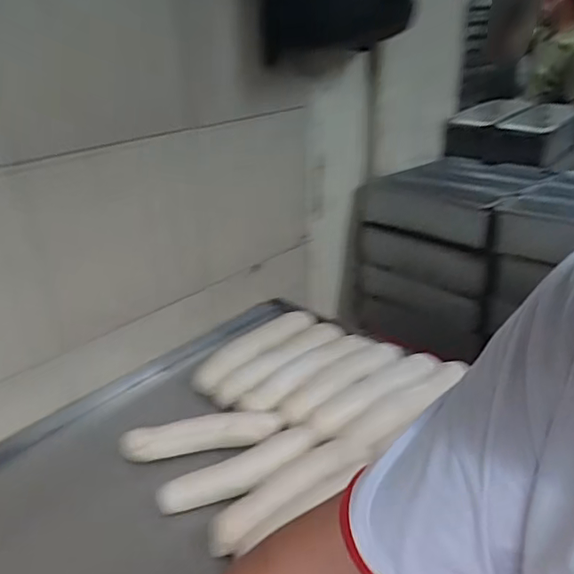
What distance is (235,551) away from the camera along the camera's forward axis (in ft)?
2.09

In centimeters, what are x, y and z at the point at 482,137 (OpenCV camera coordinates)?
(54.2, -41.4, 147.0)

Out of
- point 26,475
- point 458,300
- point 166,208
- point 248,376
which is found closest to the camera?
point 26,475

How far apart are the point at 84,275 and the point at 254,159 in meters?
0.40

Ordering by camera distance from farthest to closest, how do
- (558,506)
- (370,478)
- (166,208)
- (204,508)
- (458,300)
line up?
1. (458,300)
2. (166,208)
3. (204,508)
4. (370,478)
5. (558,506)

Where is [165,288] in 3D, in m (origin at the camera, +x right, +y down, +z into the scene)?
(-0.238, 0.003, 1.046)

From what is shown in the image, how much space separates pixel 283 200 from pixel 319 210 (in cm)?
12.4

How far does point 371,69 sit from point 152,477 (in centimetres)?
101.9

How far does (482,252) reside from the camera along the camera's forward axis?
1.13 metres

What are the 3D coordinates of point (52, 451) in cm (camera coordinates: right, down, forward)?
(-36.4, 25.6, 82.6)

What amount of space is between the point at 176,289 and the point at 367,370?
40.5 centimetres

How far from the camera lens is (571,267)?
0.858ft

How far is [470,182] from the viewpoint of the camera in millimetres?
1329

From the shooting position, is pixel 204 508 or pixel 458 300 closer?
pixel 204 508

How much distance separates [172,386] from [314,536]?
0.66 m

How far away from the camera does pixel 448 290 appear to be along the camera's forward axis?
4.010ft

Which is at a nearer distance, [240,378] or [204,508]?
[204,508]

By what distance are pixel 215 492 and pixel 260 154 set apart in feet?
2.16

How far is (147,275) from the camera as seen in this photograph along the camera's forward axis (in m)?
1.03

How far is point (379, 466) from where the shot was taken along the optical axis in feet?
1.11

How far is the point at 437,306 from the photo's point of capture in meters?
1.26

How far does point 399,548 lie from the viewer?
30.9 centimetres
